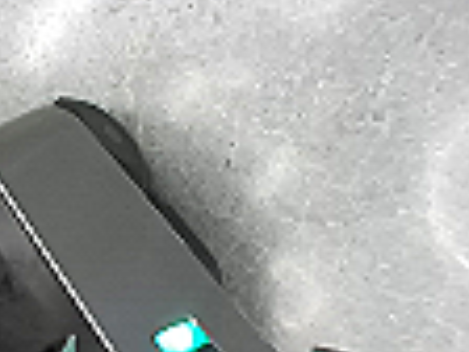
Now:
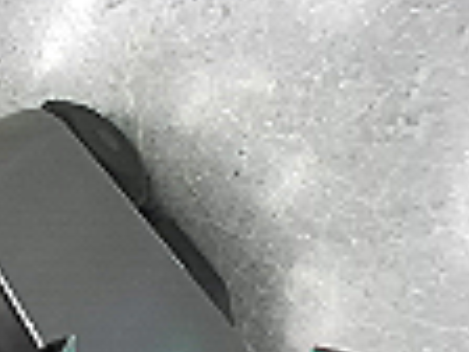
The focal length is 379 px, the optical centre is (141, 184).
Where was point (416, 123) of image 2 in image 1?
[382, 119]
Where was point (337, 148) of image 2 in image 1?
[315, 141]
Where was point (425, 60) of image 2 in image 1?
[388, 64]
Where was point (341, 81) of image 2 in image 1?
[318, 82]
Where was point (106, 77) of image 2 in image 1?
[108, 76]
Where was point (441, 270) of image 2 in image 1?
[404, 247]
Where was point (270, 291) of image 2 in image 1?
[256, 269]
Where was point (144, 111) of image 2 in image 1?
[144, 107]
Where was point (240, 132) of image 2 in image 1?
[230, 127]
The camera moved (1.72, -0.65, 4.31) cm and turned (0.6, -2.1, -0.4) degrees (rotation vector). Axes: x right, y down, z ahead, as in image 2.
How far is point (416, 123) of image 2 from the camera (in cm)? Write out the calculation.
Same point in image 1: (382, 119)
Lens distortion: small
Corrected for the turn = (382, 119) rotated by (-0.6, 2.1, 0.4) degrees = (402, 123)
Shift in x = 402 − 416 = -14 px
Pixels from centre = 402 − 141 = 261 px
Depth = (focal length × move right − pixels from centre × move ahead) / shift = (379 × 1.72 − 261 × 4.31) / (-14) = (651.88 − 1124.91) / (-14) = -473.03 / (-14) = 33.8 cm
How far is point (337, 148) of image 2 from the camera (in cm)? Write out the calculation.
Same point in image 1: (315, 141)
Lens distortion: small
Corrected for the turn = (315, 141) rotated by (-0.6, 2.1, 0.4) degrees = (332, 146)
Shift in x = 332 − 337 = -5 px, too small to triangulate
Estimated depth ≈ 36.6 cm
